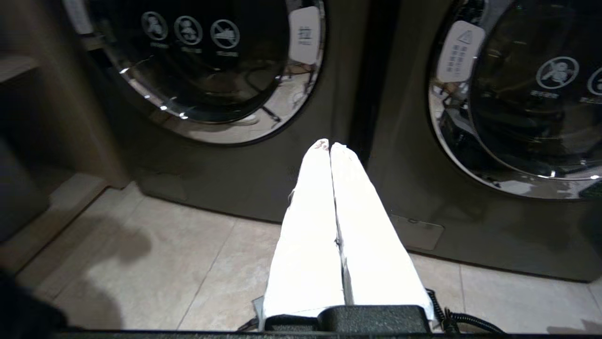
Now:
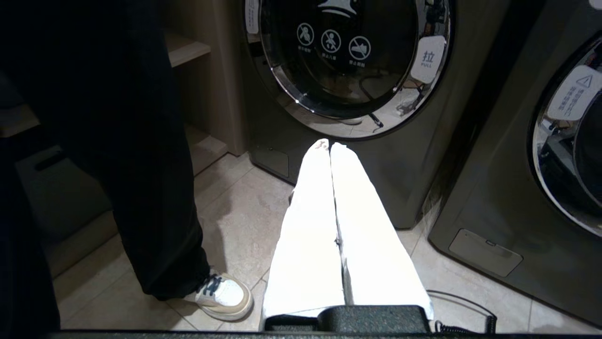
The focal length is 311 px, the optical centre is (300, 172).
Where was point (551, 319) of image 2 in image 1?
[479, 278]
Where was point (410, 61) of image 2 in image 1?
[287, 42]
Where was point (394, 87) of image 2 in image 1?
[278, 75]
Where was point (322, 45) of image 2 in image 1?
[179, 37]
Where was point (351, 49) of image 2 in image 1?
[215, 36]
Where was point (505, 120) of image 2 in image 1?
[400, 92]
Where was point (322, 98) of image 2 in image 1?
[199, 101]
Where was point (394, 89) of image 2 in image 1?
[277, 77]
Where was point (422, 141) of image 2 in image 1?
[322, 130]
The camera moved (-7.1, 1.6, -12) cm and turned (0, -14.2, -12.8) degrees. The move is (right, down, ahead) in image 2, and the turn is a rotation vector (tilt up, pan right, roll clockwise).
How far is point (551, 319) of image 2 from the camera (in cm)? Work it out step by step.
In image 1: (479, 278)
Lens distortion: small
With the camera's turn undone = (479, 278) rotated by (0, 14.2, 12.8) degrees = (564, 352)
Shift in y = 352 - 319 = 33 px
Pixels from centre = 352 - 172 = 180 px
Depth = (focal length * move down - pixels from centre * move ahead) / shift = (311 * 1.6 - 180 * (-12)) / 33 = (497.6 - (-2160)) / 33 = 2657.6 / 33 = 80.5 cm
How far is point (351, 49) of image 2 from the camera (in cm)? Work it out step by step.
In image 1: (215, 36)
Lens distortion: small
With the camera's turn undone = (215, 36) rotated by (0, 14.2, 12.8) degrees = (325, 33)
Shift in x = 325 - 351 = -26 px
Pixels from centre = 325 - 300 = 25 px
Depth = (focal length * move right - pixels from centre * move ahead) / shift = (311 * (-7.1) - 25 * (-12)) / (-26) = (-2208.1 - (-300)) / (-26) = -1908.1 / (-26) = 73.4 cm
